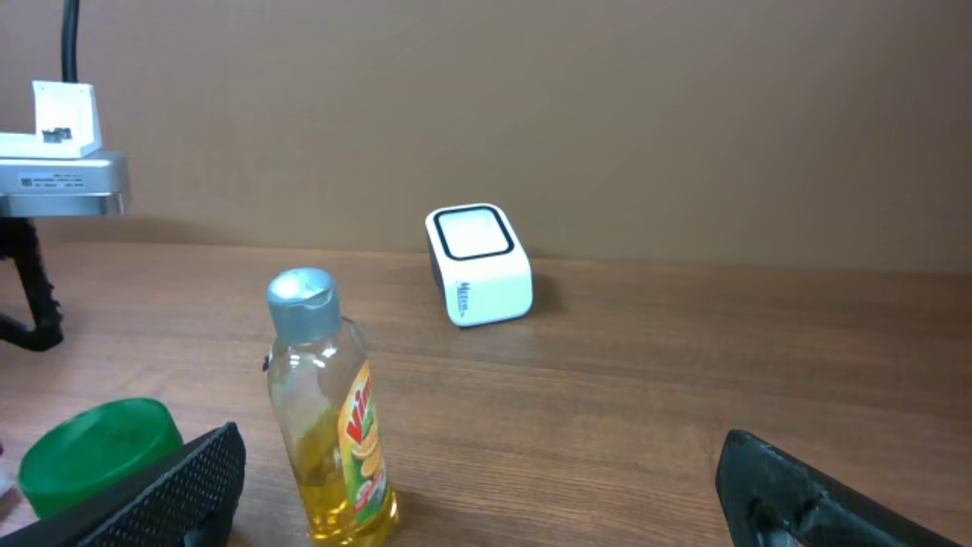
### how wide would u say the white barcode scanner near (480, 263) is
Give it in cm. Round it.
About 9 cm across.

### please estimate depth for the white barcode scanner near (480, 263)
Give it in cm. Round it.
Estimated at 48 cm.

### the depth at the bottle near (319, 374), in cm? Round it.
It's 23 cm away.

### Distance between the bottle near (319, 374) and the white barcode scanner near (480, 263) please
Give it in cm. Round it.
I get 27 cm.

